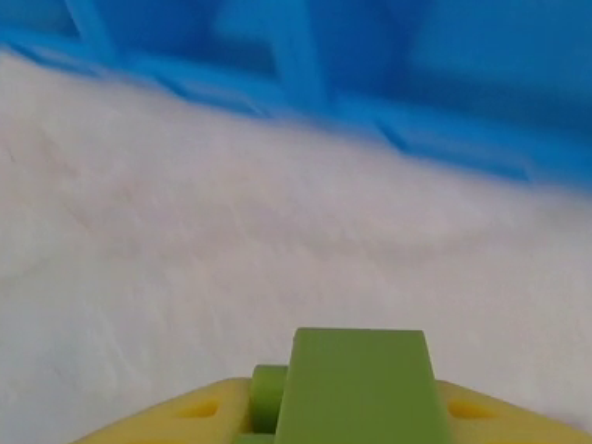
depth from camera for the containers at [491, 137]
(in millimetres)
257 millimetres
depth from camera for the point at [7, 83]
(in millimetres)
525 millimetres
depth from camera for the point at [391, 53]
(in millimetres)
330 millimetres
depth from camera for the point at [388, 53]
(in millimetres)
327 millimetres
